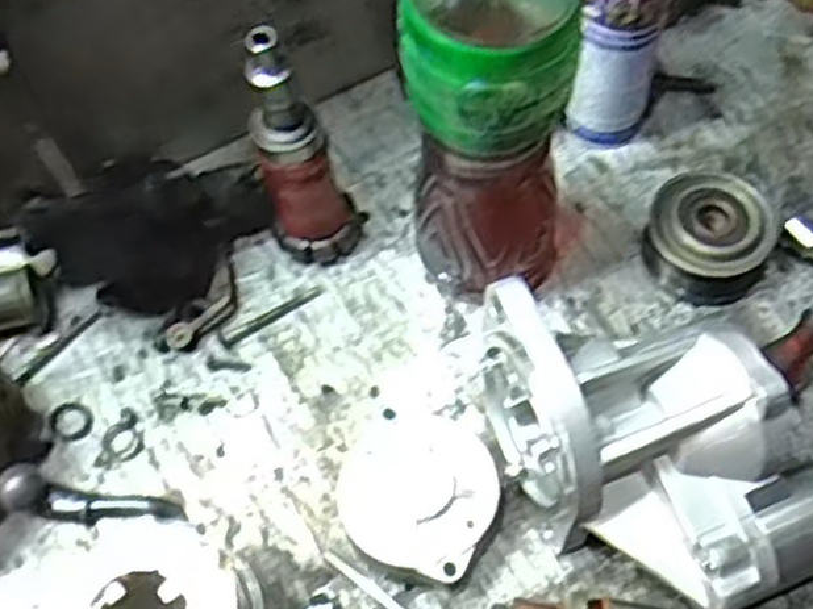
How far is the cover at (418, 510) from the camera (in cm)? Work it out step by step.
Opposite edges: (434, 413), (434, 583)
Real size ≈ 8.6 cm
Size in pixels = 583 - 413 = 170 px
Focal length ≈ 970 px
Distance from the camera = focal length * real size / size in pixels = 970 * 8.6 / 170 = 49.1 cm
